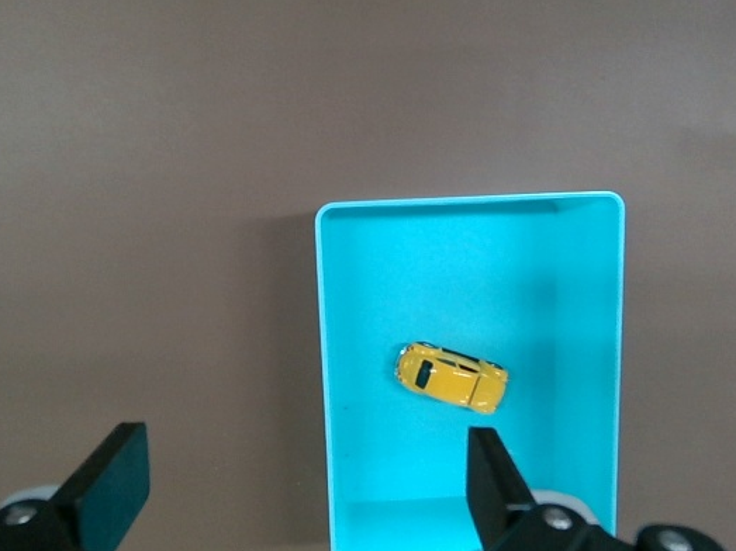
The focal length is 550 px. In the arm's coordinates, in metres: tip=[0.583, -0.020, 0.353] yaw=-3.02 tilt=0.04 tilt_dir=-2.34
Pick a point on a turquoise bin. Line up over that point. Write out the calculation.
Turquoise bin: pixel (508, 281)
Going straight down, the gripper lands at: (320, 288)
Offset right in the image ≈ 0.181 m
Offset up in the image ≈ -0.014 m
Image right, in the arm's axes = (cos(yaw), sin(yaw)) = (cos(-3.02), sin(-3.02)) = (-0.993, -0.121)
Image up, in the arm's axes = (-sin(yaw), cos(yaw)) = (0.121, -0.993)
Move = offset right × image right + offset up × image up = 0.181 × (-0.993, -0.121) + (-0.014) × (0.121, -0.993) = (-0.181, -0.008) m
Goal = tip + move = (0.583, -0.020) + (-0.181, -0.008) = (0.402, -0.028) m
Distance to move = √((-0.181)² + (-0.008)²) = 0.181 m
Lined up already (within 0.02 m)? 0.181 ≥ 0.02, so no
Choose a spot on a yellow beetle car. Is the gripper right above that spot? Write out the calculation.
Yellow beetle car: pixel (439, 373)
Going straight down, the gripper lands at: (320, 288)
Offset right in the image ≈ 0.107 m
Offset up in the image ≈ -0.092 m
Image right, in the arm's axes = (cos(yaw), sin(yaw)) = (cos(-3.02), sin(-3.02)) = (-0.993, -0.121)
Image up, in the arm's axes = (-sin(yaw), cos(yaw)) = (0.121, -0.993)
Move = offset right × image right + offset up × image up = 0.107 × (-0.993, -0.121) + (-0.092) × (0.121, -0.993) = (-0.117, 0.078) m
Goal = tip + move = (0.583, -0.020) + (-0.117, 0.078) = (0.466, 0.058) m
Distance to move = √((-0.117)² + 0.078²) = 0.141 m
Lined up (within 0.02 m)? 0.141 ≥ 0.02, so no
